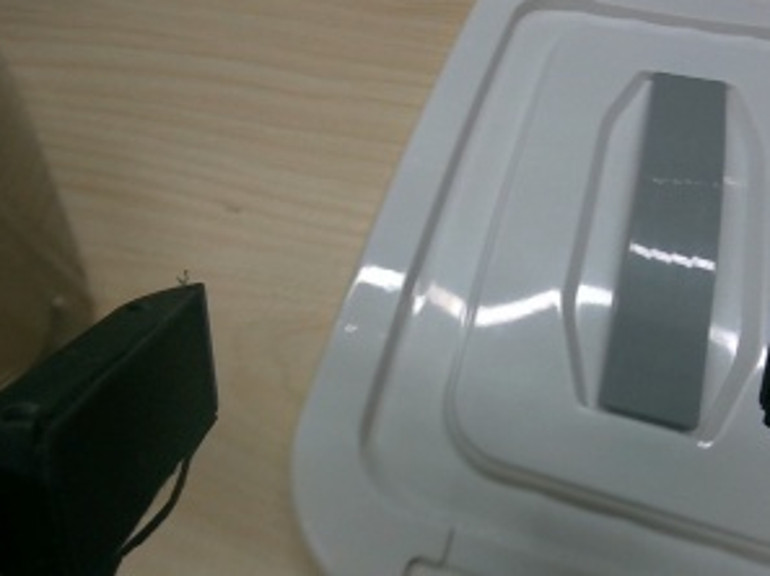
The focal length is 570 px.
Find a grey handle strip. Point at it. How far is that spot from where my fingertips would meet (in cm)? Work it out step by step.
Where the fingertips would meet: at (479, 297), depth ≈ 11.2 cm
Grey handle strip: at (652, 387), depth ≈ 14.5 cm
Ahead = object depth − fingertip depth = 14.5 − 11.2 = 3.3 cm
Right of the fingertips ≈ 4.7 cm
Down from the fingertips ≈ 2.5 cm
Distance = √(ahead² + right² + down²) = √(3.3² + 4.7² + 2.5²) = 6.3 cm
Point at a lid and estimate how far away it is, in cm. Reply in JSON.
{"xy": [677, 154], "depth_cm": 18.3}
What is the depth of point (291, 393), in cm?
16.1
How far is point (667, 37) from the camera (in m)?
0.216
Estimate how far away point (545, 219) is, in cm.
17.3
